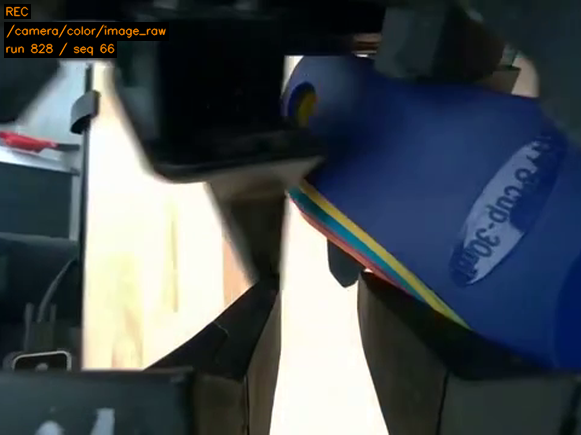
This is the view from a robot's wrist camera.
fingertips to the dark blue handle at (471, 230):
4.7 centimeters.
